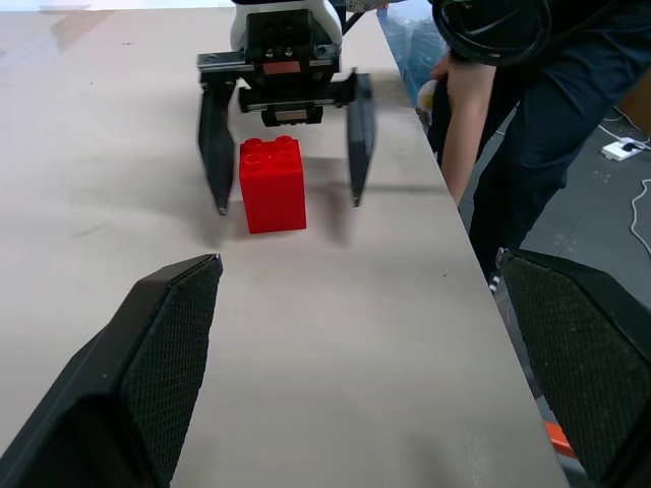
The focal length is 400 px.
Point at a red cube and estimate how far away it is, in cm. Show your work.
Position in the image: (272, 185)
Edges: (267, 141), (276, 230)
Size in the image = sqrt((276 - 267)**2 + (230 - 141)**2) = 89 px
Actual size ~ 4.7 cm
Depth = focal length * actual size / size in the image = 400 * 4.7 / 89 = 21.1 cm
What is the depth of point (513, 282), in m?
0.096
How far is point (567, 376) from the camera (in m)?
0.074
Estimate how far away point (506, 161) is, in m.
0.833
